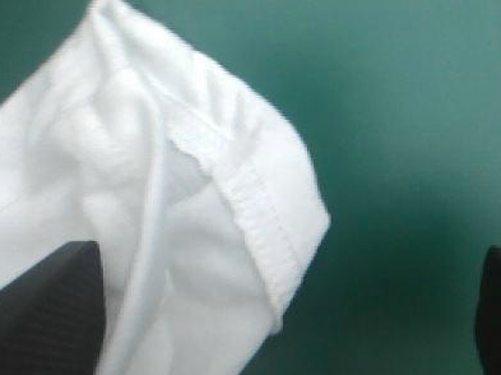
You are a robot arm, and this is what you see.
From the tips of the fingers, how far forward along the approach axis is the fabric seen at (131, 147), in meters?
approx. 0.021 meters

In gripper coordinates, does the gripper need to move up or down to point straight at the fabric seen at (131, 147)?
up

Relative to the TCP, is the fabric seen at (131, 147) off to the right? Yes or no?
no

